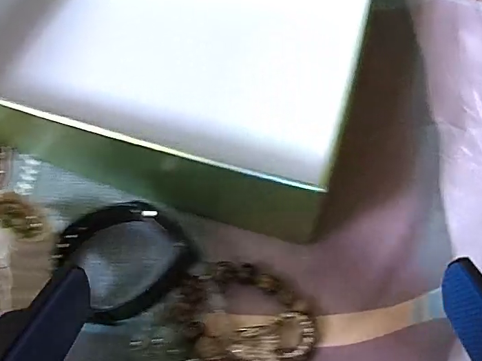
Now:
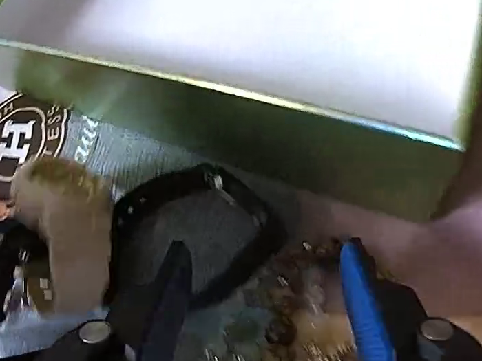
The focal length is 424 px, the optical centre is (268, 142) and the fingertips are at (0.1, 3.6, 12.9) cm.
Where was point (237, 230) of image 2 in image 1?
[161, 253]
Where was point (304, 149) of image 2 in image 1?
[208, 190]
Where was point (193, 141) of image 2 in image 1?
[121, 181]
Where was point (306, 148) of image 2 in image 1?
[210, 190]
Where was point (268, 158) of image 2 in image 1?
[183, 196]
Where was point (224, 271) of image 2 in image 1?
[149, 286]
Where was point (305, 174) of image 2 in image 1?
[212, 209]
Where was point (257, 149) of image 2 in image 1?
[173, 189]
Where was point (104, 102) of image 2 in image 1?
[42, 143]
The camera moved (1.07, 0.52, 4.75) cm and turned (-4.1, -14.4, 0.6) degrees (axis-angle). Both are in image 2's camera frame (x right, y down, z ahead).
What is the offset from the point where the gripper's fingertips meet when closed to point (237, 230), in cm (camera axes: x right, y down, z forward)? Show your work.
Same point in image 1: (161, 253)
Lens distortion: too large to triangulate
Depth by eye ≈ 16.3 cm
Right of the camera = (x - centre x) · depth / focal length = (237 - 268) · 16.3 / 424 = -1.2 cm
Down from the camera = (y - centre y) · depth / focal length = (230 - 142) · 16.3 / 424 = 3.4 cm
From the fingertips = (right, down, depth) - fingertips = (-1.2, 3.4, 16.3) - (0.1, 3.6, 12.9) = (-1.3, -0.2, 3.4) cm
If I closed now, would that point be between the fingertips? no
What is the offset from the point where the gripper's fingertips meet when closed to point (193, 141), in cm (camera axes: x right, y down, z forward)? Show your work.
Same point in image 1: (121, 181)
Lens distortion: too large to triangulate
Depth by eye ≈ 16.4 cm
Right of the camera = (x - centre x) · depth / focal length = (193 - 268) · 16.4 / 424 = -2.9 cm
Down from the camera = (y - centre y) · depth / focal length = (141 - 142) · 16.4 / 424 = 0.0 cm
From the fingertips = (right, down, depth) - fingertips = (-2.9, 0.0, 16.4) - (0.1, 3.6, 12.9) = (-3.0, -3.6, 3.5) cm
If I closed now, would that point be between the fingertips? no
